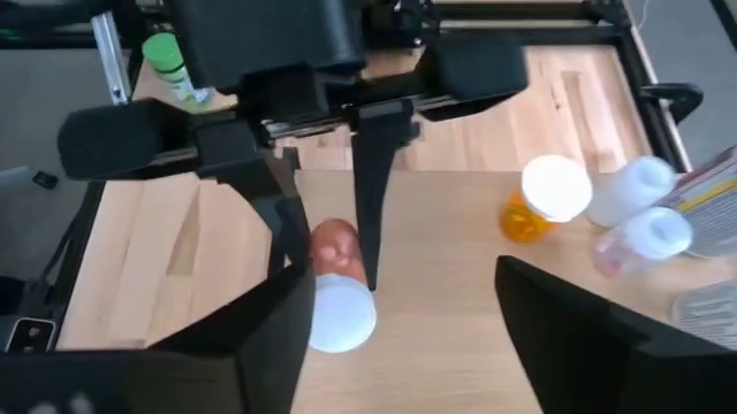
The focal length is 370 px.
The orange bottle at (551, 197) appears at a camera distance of 23.9 cm.
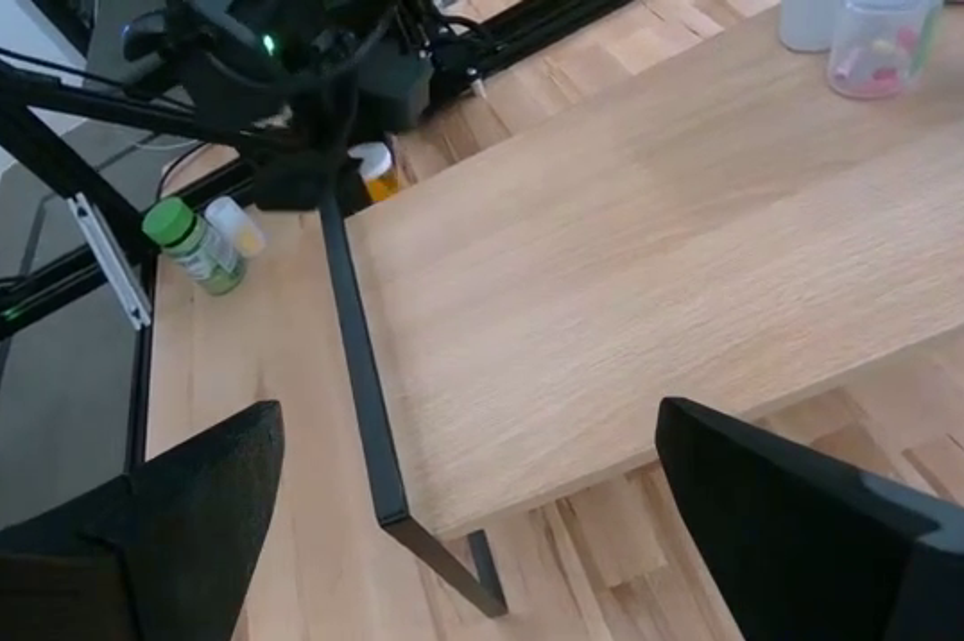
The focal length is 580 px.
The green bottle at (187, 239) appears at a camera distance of 54.0 cm.
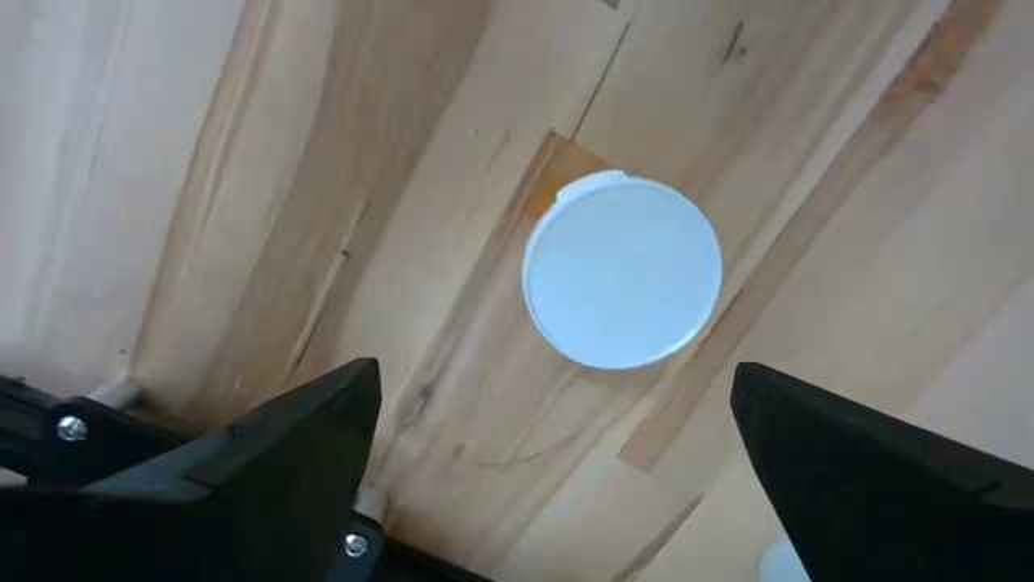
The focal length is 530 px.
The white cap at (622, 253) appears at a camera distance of 11.6 cm.
